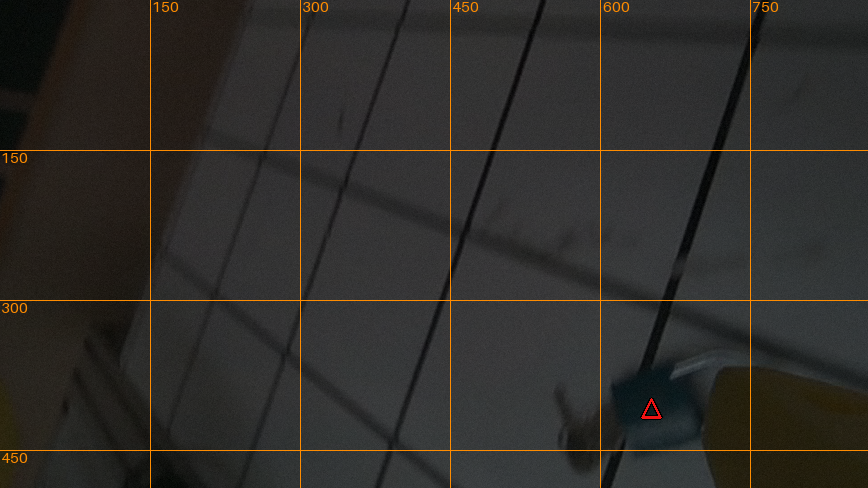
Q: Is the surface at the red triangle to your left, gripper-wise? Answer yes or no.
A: no
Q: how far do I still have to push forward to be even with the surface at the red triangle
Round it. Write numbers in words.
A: ten centimetres
